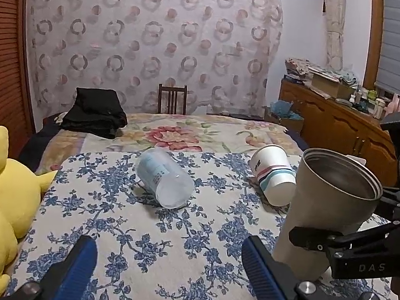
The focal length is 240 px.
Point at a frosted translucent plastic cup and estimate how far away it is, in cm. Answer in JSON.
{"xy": [163, 176], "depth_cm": 30.7}
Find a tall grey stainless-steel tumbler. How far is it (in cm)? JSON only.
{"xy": [324, 206], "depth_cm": 16.2}
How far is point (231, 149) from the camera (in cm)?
113.3
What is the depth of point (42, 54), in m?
1.677
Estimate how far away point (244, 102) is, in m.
2.144
